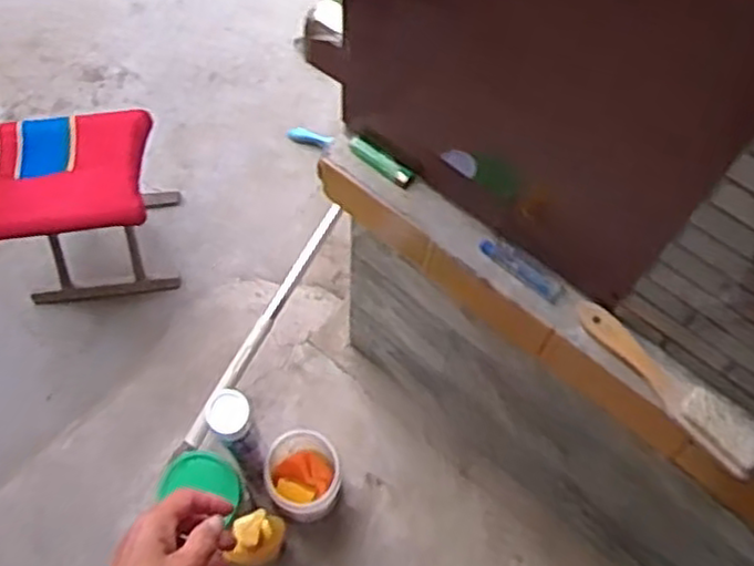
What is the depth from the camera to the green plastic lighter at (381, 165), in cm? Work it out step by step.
Edges: (349, 139), (411, 183)
Physical span across the line of sight ≈ 8.4 cm
Span in the image = √((411 − 349)² + (183 − 139)²) = 76 px
Focal length ≈ 770 px
Depth = focal length × physical span / span in the image = 770 × 8.4 / 76 = 85.1 cm
